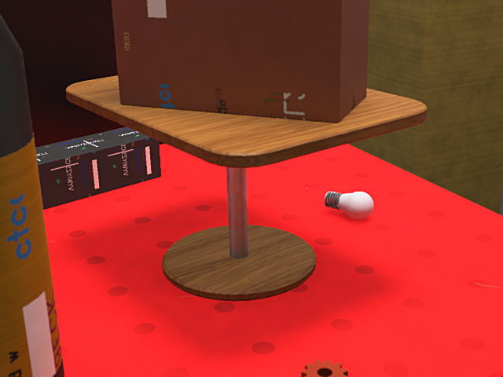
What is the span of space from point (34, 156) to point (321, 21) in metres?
0.17

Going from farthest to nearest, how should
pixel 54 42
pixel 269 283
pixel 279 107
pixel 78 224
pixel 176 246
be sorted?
pixel 54 42
pixel 78 224
pixel 176 246
pixel 269 283
pixel 279 107

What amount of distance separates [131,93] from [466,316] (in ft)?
0.82

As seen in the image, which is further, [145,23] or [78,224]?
[78,224]

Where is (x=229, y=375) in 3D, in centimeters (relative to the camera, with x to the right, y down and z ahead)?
(-1.2, 10.2, 41.3)

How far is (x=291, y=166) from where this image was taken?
737 millimetres

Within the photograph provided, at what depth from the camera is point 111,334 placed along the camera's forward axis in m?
0.45

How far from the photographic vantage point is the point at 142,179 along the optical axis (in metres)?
0.70

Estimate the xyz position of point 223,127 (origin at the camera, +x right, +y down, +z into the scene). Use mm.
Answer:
(-16, -34, 423)

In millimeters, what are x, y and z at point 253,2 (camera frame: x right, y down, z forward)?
(1, -104, 419)

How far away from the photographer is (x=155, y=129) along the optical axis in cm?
42.7

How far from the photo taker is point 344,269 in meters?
0.53

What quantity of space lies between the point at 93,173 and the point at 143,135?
0.206 ft

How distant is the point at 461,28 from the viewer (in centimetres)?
217.8

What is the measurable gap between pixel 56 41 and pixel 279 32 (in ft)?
1.21

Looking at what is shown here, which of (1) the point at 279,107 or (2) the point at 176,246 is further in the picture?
(2) the point at 176,246

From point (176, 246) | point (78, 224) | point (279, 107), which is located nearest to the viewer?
point (279, 107)

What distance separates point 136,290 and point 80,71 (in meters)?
0.32

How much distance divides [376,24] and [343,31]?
78.14 inches

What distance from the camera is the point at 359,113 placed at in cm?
44.4

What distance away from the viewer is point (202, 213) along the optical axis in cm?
63.0

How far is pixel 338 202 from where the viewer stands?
60.9cm
